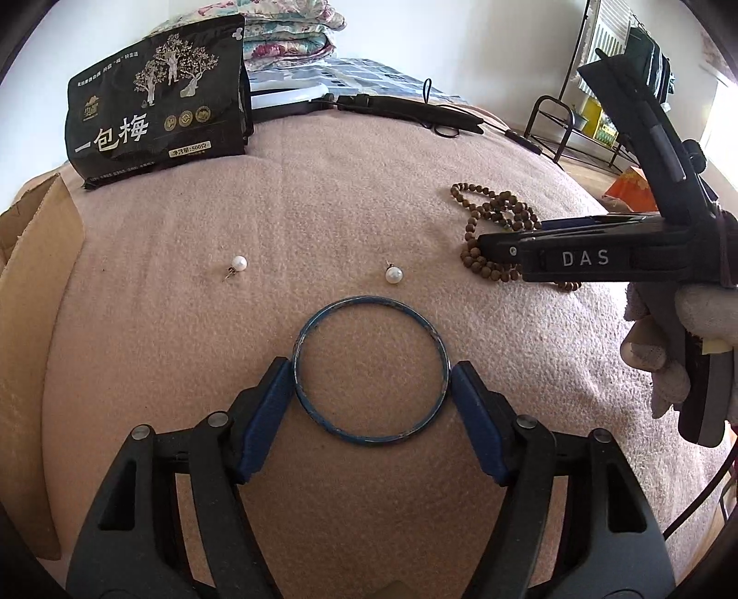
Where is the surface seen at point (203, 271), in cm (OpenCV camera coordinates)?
(-9.6, -1.1, 14.3)

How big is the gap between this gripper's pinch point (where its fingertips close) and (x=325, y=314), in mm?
31

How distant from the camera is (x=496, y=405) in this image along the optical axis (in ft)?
0.268

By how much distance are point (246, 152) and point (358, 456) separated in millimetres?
278

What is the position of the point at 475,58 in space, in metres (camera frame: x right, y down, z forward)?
(0.641, -1.417, 1.210)

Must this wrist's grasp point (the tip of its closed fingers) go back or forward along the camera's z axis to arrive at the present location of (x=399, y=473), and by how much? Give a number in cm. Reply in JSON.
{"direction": "back", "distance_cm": 3.7}

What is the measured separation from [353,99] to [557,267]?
355 millimetres

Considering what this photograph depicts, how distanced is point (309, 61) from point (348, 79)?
337 millimetres

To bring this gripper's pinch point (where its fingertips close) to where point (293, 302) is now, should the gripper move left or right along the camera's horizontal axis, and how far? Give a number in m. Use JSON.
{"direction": "left", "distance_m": 0.038}

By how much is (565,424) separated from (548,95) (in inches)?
94.42

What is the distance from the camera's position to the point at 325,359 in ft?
0.396

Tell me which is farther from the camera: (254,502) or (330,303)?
(330,303)

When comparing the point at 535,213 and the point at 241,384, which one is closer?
the point at 241,384

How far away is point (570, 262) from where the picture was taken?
10.0cm

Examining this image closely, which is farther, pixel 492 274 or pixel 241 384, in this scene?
pixel 492 274

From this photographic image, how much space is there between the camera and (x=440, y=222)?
0.632 feet

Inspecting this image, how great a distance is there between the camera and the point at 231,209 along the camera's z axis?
18.0 centimetres

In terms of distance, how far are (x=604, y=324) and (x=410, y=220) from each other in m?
0.163

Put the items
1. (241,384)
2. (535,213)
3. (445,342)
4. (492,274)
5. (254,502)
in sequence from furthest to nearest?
(535,213), (492,274), (445,342), (241,384), (254,502)

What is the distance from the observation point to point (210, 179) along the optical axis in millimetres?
204

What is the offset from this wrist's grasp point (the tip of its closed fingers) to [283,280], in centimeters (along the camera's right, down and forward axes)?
(-4.5, -4.0, 1.5)

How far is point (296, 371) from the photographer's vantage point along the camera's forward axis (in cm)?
11.4

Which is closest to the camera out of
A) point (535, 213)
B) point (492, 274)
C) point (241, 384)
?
point (241, 384)

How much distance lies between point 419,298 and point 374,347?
0.038 metres

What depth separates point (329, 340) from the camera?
0.126 meters

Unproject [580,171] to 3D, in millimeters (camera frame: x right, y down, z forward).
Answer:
(1408, -799, 1393)

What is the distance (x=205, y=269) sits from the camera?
0.144m
